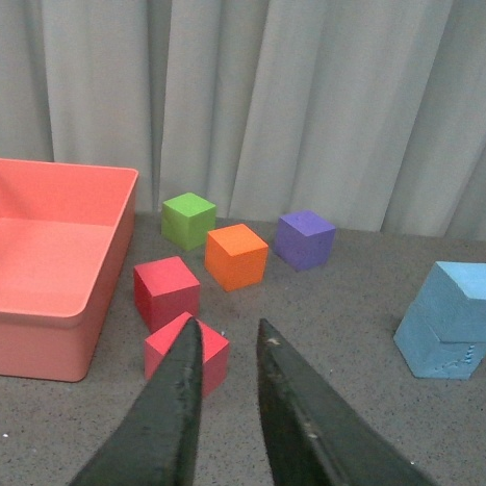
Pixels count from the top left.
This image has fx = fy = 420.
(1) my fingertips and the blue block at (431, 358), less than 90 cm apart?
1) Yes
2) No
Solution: 1
